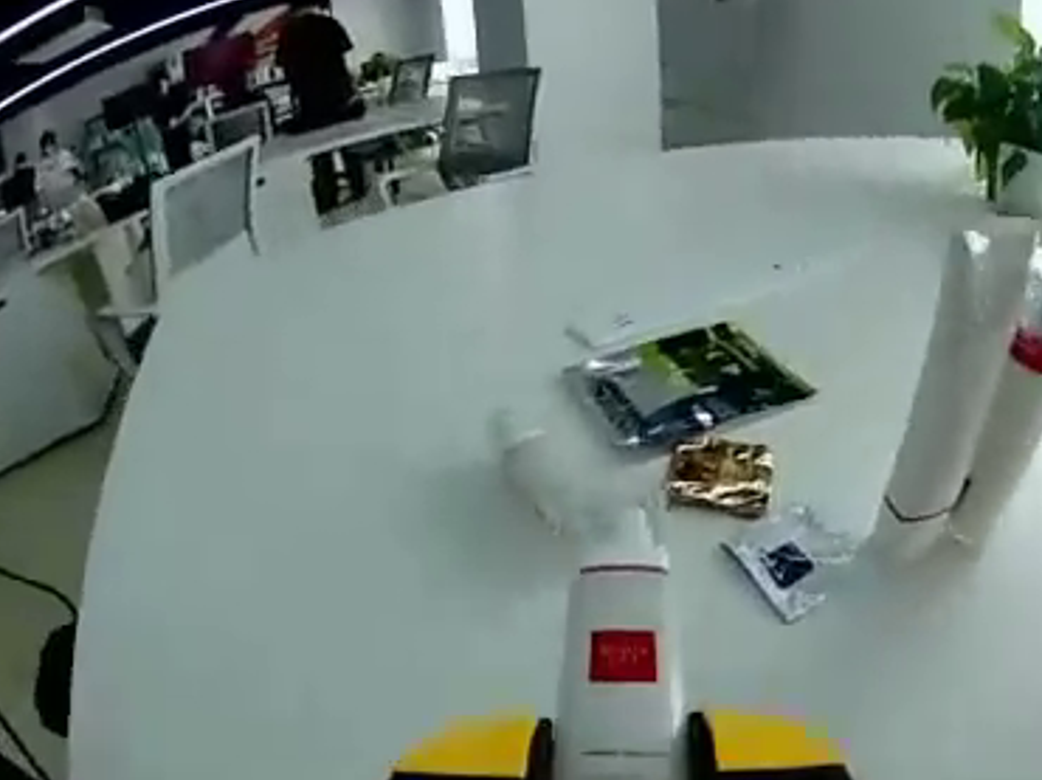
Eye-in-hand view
- In a pixel editor, which arrow, left or right, would you hold to drag a marker placed on the small blue sachet near <778, 564> over to the potted plant?
= right
- If a robot asked for the item further left, in the camera's view, chose wrongly, which did it take, the gold sachet near <722, 471> or the potted plant?
= the potted plant
- If a horizontal line swept up the image from its bottom edge, which would it touch first, the green-and-black packet near <688, 375> or the small blue sachet near <778, 564>?
= the small blue sachet
